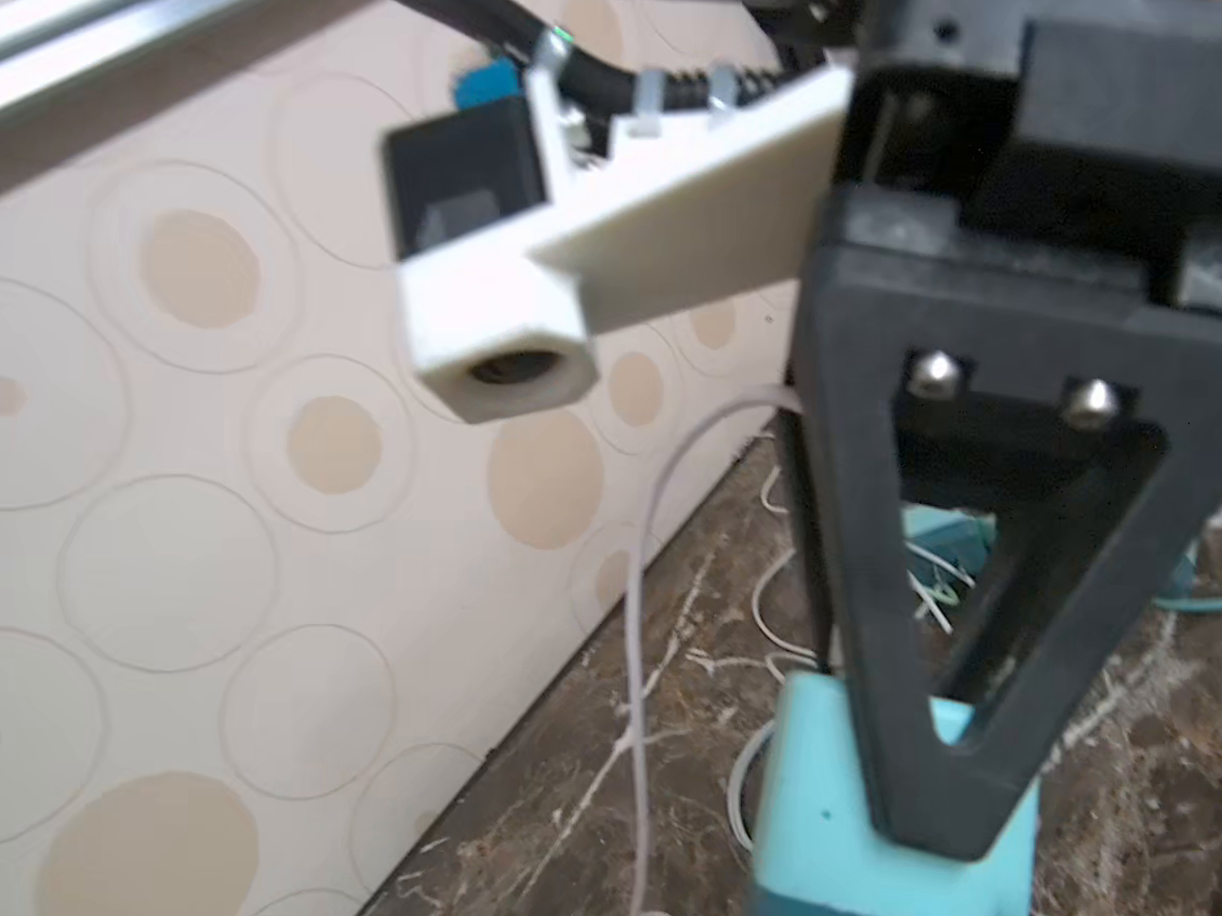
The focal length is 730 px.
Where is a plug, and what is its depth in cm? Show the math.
Position in the image: (859, 910)
Edges: (755, 828), (1031, 878)
Size in the image = sqrt((1031 - 755)^2 + (878 - 828)^2) = 280 px
Physical size ≈ 4.0 cm
Distance from the camera = focal length * physical size / size in the image = 730 * 4.0 / 280 = 10.4 cm
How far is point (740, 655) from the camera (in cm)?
45.3
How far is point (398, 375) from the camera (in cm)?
48.2
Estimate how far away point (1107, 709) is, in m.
0.312
